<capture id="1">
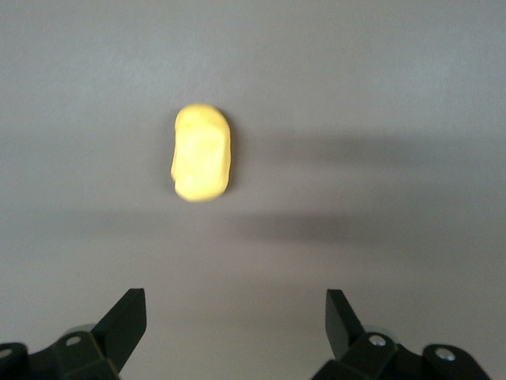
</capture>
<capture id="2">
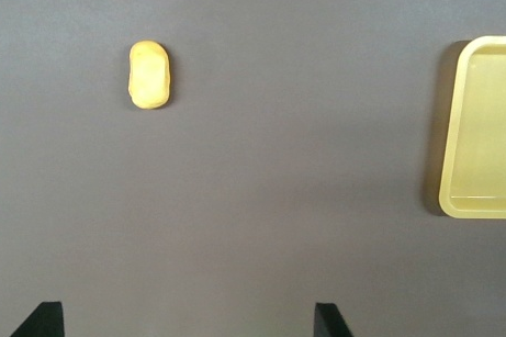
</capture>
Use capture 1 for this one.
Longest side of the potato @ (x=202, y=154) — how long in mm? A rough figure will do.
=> It's about 90 mm long.
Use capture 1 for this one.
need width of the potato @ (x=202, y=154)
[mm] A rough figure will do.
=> Approximately 52 mm.
